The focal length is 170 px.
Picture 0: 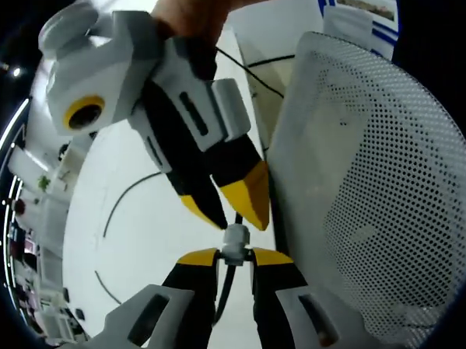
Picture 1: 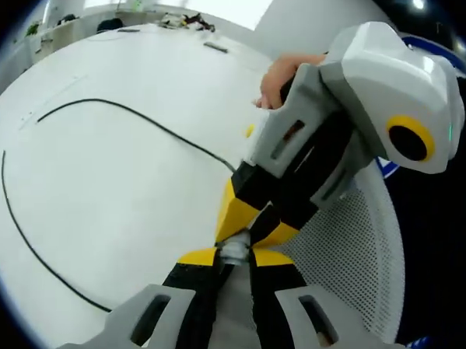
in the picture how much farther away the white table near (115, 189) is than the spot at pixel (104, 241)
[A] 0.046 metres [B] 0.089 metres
[A] 0.046 metres

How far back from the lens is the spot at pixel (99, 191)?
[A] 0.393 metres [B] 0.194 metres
[B] 0.194 metres

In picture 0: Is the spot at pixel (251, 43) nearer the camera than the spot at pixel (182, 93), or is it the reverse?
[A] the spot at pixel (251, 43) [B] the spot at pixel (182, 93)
[B] the spot at pixel (182, 93)

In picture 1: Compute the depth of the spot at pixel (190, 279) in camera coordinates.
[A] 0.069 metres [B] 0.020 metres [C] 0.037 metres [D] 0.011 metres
[A] 0.069 metres

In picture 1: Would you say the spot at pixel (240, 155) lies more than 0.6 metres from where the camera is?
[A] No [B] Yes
[A] No

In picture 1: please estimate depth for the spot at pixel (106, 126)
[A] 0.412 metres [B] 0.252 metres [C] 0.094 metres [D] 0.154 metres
[B] 0.252 metres

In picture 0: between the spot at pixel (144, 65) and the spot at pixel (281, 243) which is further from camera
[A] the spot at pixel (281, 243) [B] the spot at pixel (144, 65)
[A] the spot at pixel (281, 243)

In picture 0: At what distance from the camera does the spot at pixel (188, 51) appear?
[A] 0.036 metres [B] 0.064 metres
[B] 0.064 metres

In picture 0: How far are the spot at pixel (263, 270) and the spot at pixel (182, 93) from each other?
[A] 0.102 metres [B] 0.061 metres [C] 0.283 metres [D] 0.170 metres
[A] 0.102 metres

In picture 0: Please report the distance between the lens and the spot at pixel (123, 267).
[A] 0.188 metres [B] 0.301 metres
[B] 0.301 metres

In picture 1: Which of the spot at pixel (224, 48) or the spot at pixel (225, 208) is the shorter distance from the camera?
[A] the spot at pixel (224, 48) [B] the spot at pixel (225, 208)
[B] the spot at pixel (225, 208)

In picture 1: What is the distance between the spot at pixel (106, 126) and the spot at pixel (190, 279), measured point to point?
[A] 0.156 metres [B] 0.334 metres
[B] 0.334 metres

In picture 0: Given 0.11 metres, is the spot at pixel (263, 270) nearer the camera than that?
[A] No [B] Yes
[B] Yes

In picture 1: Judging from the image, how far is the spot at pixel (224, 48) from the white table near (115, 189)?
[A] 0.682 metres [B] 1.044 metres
[B] 1.044 metres

